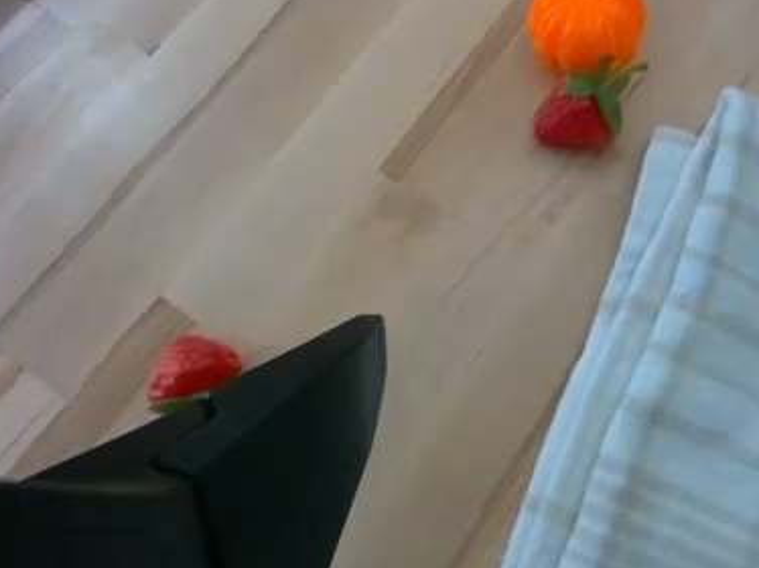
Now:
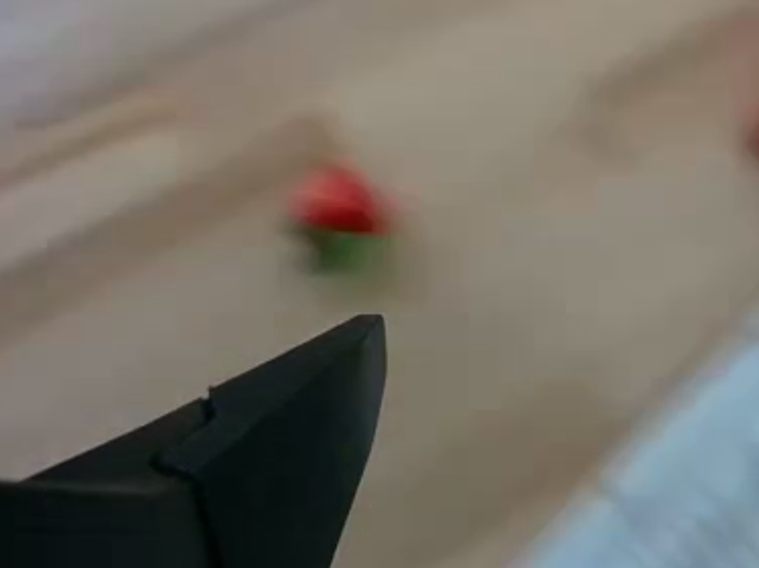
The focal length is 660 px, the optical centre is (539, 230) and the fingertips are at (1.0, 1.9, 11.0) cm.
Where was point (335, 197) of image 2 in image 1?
[187, 362]
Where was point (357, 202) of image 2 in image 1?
[210, 357]
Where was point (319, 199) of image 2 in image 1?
[178, 371]
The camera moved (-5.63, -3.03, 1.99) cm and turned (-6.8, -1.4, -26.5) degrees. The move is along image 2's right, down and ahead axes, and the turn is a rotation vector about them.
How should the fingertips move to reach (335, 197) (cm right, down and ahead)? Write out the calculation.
Match in image 1: (187, 362)
Lens distortion: small
Without the rotation = (187, 362) rotated by (6.8, 1.4, 26.5) degrees = (204, 120)
Shift in x = 204 − 335 = -131 px
Pixels from centre = 204 − 539 = -335 px
Depth = (focal length × move right − pixels from centre × move ahead) ÷ shift = (660 × (-5.63) − (-335) × 1.99) ÷ (-131) = (-3715.8 − (-666.65)) ÷ (-131) = -3049.15 ÷ (-131) = 23.3 cm
Right of the camera = (x − centre x) × depth ÷ focal length = (335 − 539) × 23.3 ÷ 660 = -7.2 cm
Down from the camera = (y − centre y) × depth ÷ focal length = (197 − 230) × 23.3 ÷ 660 = -1.2 cm
From the fingertips = (right, down, depth) − fingertips = (-7.2, -1.2, 23.3) − (1.0, 1.9, 11.0) = (-8.2, -3.1, 12.3) cm
Between the fingers? no
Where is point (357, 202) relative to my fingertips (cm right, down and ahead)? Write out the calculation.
Match in image 1: (210, 357)
Lens distortion: small
Without the rotation = (210, 357) rotated by (6.8, 1.4, 26.5) degrees = (226, 126)
Shift in x = 226 − 357 = -131 px
Pixels from centre = 226 − 539 = -313 px
Depth = (focal length × move right − pixels from centre × move ahead) ÷ shift = (660 × (-5.63) − (-313) × 1.99) ÷ (-131) = (-3715.8 − (-622.87)) ÷ (-131) = -3092.93 ÷ (-131) = 23.6 cm
Right of the camera = (x − centre x) × depth ÷ focal length = (357 − 539) × 23.6 ÷ 660 = -6.5 cm
Down from the camera = (y − centre y) × depth ÷ focal length = (202 − 230) × 23.6 ÷ 660 = -1.0 cm
From the fingertips = (right, down, depth) − fingertips = (-6.5, -1.0, 23.6) − (1.0, 1.9, 11.0) = (-7.5, -2.9, 12.6) cm
Between the fingers? no
